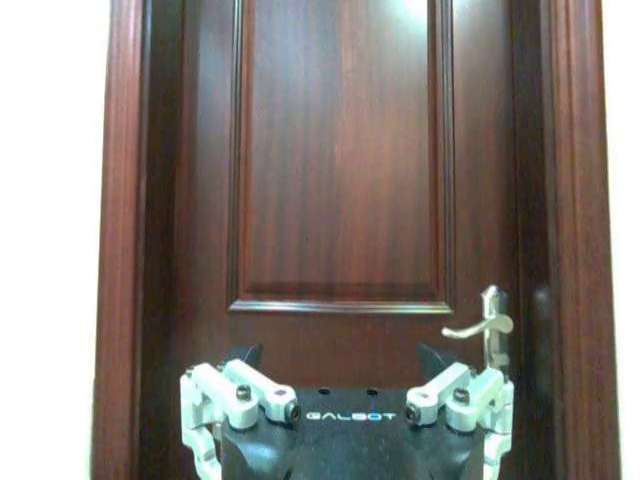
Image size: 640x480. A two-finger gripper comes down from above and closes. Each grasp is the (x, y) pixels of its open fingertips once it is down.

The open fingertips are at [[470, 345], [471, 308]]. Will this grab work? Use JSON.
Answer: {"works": true}

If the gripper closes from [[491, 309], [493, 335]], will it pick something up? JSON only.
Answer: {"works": true}

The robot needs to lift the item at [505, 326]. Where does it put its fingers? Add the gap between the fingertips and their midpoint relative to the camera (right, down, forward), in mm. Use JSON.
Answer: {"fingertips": [[471, 313], [473, 339]], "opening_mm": 35, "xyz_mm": [260, 112, 576]}

